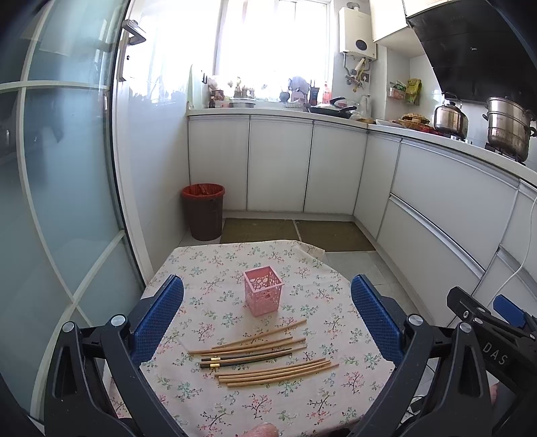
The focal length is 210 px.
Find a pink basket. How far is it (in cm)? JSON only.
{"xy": [269, 288], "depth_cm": 44.7}
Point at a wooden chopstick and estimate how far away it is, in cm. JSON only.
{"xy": [269, 380], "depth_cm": 32.4}
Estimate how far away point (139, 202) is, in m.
0.70
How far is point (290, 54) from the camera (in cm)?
150.0
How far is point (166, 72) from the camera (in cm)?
71.2
